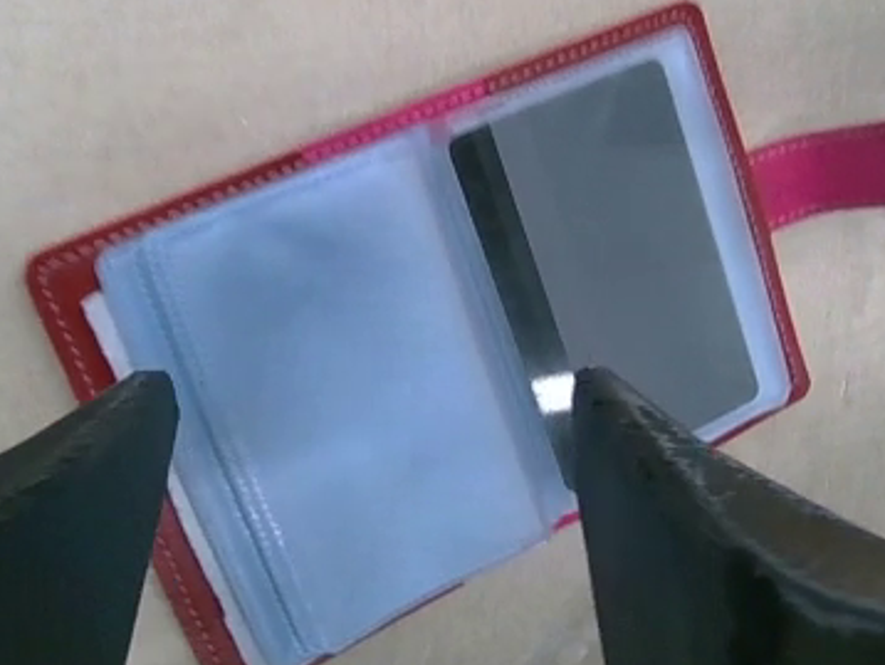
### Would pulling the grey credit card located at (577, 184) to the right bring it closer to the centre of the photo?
no

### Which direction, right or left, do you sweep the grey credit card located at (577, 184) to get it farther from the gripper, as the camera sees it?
right

